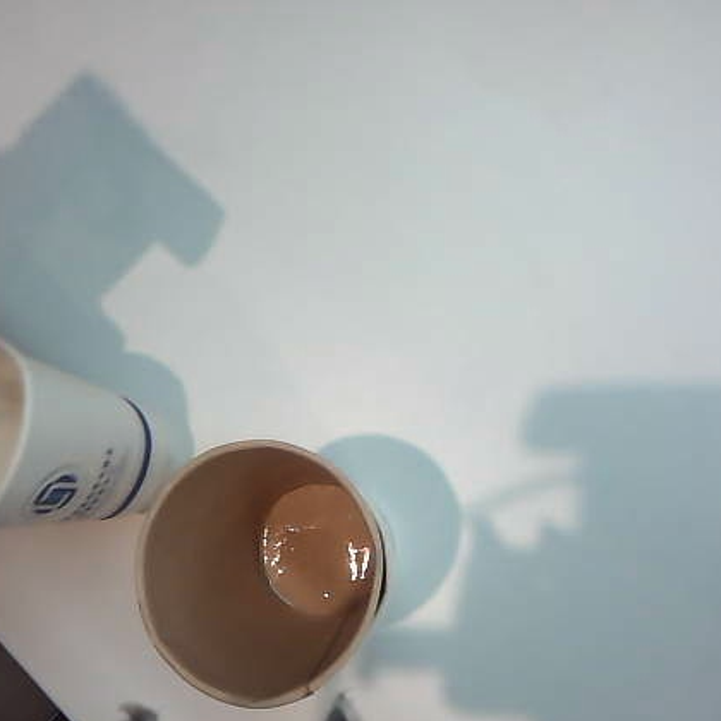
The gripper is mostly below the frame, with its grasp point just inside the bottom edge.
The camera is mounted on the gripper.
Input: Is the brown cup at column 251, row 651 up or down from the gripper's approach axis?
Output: For pointing at the brown cup at column 251, row 651, the required vertical shift in the gripper's own frame is down.
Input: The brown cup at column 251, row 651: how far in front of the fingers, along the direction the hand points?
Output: The approach depth from the fingertips to the brown cup at column 251, row 651 is about 4.6 inches.
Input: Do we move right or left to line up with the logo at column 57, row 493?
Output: Horizontally, the logo at column 57, row 493 is offset from the gripper to the left.
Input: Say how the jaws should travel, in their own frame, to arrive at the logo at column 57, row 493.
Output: Measured from the fingertips in the end effector's frame, the logo at column 57, row 493 lies 3.4 inches left, 3.5 inches down and 6.2 inches forward.
